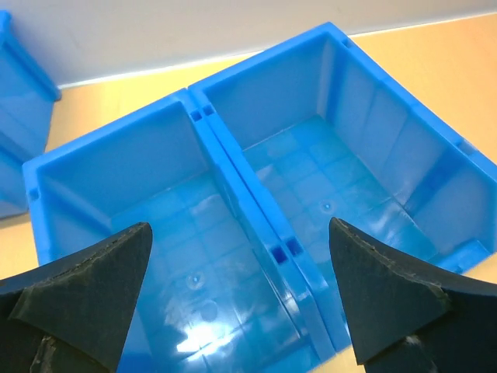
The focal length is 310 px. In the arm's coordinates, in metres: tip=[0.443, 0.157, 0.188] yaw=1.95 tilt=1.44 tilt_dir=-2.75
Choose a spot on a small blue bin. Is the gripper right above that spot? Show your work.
Small blue bin: pixel (28, 93)
Spot straight below the gripper: (269, 301)
Offset right in the picture ≈ -0.301 m
Offset up in the picture ≈ 0.260 m
Picture right, in the arm's axes = (cos(yaw), sin(yaw)) = (cos(1.95), sin(1.95)) = (-0.370, 0.929)
Picture up, in the arm's axes = (-sin(yaw), cos(yaw)) = (-0.929, -0.370)
Move = offset right * picture right + offset up * picture up = -0.301 * (-0.370, 0.929) + 0.260 * (-0.929, -0.370) = (-0.130, -0.376) m
Goal = tip + move = (0.443, 0.157) + (-0.130, -0.376) = (0.313, -0.219) m
Distance to move = sqrt((-0.130)^2 + (-0.376)^2) = 0.398 m
Lined up (within 0.02 m)? 0.398 >= 0.02, so no
